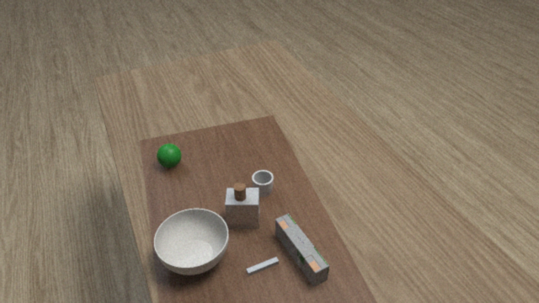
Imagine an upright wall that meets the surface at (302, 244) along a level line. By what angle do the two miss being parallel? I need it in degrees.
About 90°
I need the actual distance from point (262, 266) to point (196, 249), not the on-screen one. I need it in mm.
About 134 millimetres
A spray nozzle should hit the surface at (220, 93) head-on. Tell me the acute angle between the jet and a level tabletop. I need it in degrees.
About 90°
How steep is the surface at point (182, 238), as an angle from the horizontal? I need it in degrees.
About 37°
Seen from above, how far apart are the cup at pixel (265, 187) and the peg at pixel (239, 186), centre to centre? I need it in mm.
About 98 millimetres
